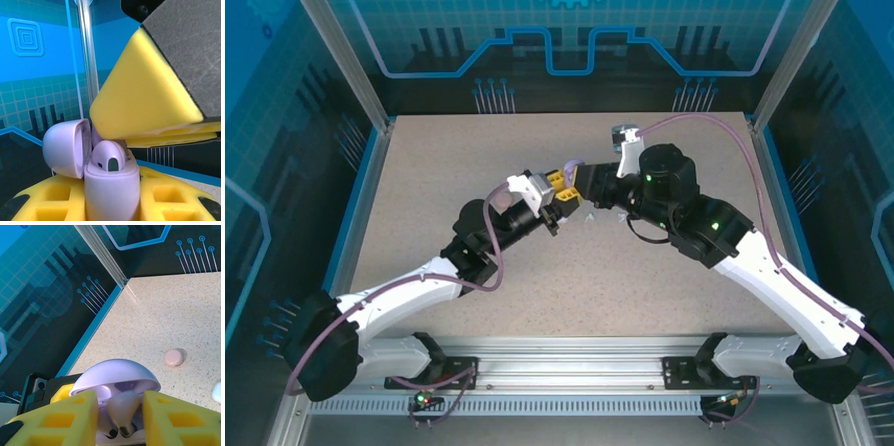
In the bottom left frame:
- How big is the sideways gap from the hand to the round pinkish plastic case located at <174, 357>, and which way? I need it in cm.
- From here, 14.6 cm right.
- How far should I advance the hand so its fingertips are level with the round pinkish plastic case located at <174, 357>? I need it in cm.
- 35.6 cm.
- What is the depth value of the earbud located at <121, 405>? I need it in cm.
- Close to 8.9 cm.
